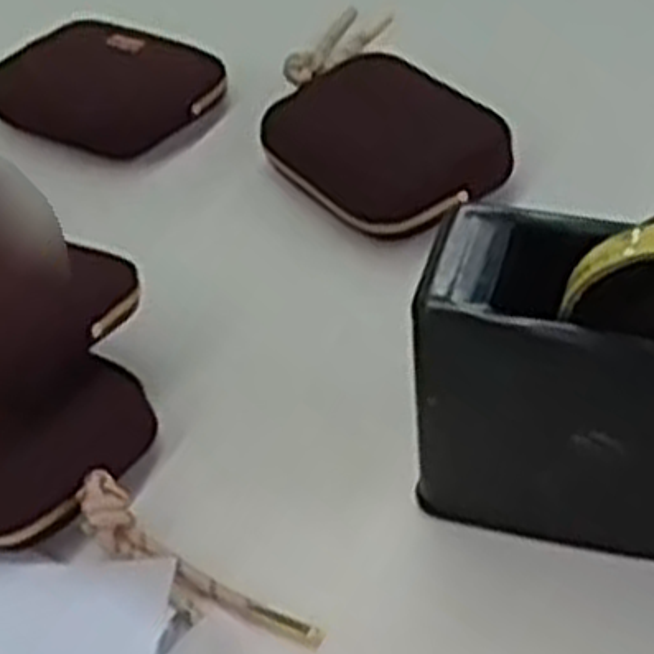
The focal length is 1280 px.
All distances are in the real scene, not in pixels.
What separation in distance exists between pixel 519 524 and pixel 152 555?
0.404 feet

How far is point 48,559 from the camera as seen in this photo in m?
0.44

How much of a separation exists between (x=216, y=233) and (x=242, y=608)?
0.20 meters

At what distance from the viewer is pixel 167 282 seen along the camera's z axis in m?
0.56

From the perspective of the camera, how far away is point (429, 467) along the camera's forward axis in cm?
42.6

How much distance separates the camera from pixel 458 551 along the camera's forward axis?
426mm

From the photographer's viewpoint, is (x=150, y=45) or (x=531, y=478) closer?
(x=531, y=478)

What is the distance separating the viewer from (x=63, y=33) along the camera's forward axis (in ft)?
2.15

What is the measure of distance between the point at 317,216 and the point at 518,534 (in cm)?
19.0

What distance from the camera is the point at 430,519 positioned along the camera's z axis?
0.44 m

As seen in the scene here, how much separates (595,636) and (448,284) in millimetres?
120

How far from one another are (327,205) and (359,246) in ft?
0.10

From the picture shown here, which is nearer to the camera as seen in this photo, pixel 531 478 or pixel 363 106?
pixel 531 478

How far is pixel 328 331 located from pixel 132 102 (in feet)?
0.57

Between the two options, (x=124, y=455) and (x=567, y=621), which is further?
(x=124, y=455)

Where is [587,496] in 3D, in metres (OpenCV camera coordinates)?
(0.083, 0.054, 0.402)

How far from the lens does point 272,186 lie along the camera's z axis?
22.48 inches

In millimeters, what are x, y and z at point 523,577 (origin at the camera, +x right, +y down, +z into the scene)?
(64, 82, 414)

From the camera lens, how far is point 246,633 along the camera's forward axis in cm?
41.5

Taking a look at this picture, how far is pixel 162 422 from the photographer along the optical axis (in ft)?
1.66

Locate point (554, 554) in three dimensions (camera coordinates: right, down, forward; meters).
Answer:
(0.075, 0.075, 0.417)

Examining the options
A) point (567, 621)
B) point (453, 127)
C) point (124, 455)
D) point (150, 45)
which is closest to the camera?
point (567, 621)

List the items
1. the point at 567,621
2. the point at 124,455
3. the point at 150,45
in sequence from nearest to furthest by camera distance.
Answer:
the point at 567,621 < the point at 124,455 < the point at 150,45
